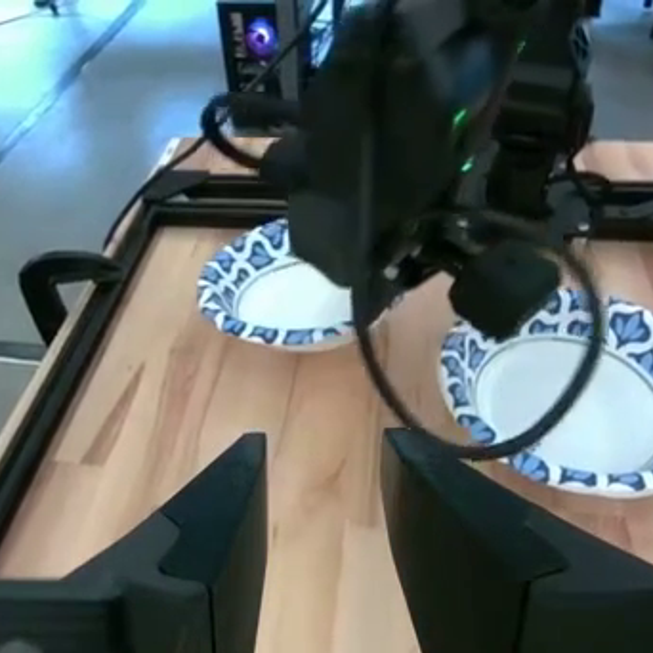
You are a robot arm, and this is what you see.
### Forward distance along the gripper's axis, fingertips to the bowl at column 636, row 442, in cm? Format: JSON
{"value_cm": 27.0}

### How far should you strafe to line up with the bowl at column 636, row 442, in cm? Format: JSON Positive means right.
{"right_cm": 23.9}

